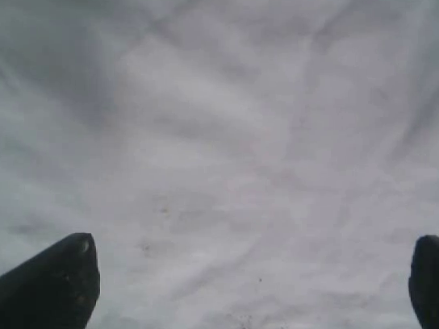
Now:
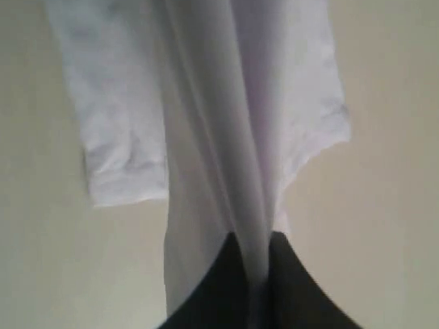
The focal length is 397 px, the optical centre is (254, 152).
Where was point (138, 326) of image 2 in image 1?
out of view
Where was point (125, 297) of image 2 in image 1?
out of view
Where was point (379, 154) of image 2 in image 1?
out of view
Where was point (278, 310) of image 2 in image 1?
on the gripper
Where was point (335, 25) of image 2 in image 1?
out of view
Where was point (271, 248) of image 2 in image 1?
on the gripper
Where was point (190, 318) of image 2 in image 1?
on the gripper
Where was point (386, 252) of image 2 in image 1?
out of view
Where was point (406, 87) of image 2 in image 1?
out of view
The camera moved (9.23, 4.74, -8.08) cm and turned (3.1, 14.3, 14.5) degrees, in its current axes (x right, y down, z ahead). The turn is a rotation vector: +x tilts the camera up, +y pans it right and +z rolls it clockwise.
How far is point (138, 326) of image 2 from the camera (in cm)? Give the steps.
Match in image 1: out of view, so can't triangulate
Depth ~ 28.6 cm
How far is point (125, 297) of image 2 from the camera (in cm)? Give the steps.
Match in image 1: out of view, so can't triangulate
Depth ~ 27.6 cm
